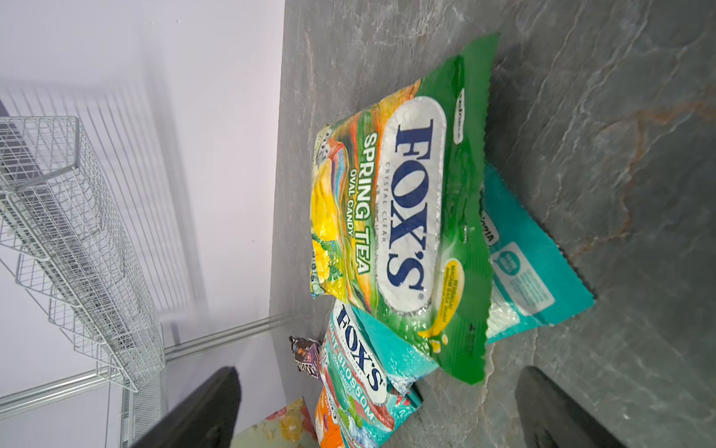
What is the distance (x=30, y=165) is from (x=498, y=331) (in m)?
0.650

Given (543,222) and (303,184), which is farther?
(303,184)

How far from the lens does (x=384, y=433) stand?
26.3 cm

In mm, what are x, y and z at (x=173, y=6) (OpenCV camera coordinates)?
(-233, -258, 389)

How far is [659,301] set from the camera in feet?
0.316

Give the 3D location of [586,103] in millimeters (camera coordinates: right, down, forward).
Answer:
(86, -42, 107)

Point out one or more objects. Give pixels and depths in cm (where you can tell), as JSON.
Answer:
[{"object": "white wire rack", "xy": [80, 254]}, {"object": "teal glossy pouch", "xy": [529, 278], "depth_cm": 13.0}]

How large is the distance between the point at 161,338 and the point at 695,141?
0.907m

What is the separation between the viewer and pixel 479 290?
11.9 centimetres

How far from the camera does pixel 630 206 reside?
100mm

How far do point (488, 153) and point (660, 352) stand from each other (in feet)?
0.321

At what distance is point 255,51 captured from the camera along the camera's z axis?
1.498 feet

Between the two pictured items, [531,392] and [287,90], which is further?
[287,90]

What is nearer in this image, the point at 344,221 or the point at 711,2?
the point at 711,2

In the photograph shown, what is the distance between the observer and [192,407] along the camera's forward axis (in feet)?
0.257

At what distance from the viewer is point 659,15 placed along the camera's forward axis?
0.086m

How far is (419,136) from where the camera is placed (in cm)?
14.4

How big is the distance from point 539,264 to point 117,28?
52.4 centimetres
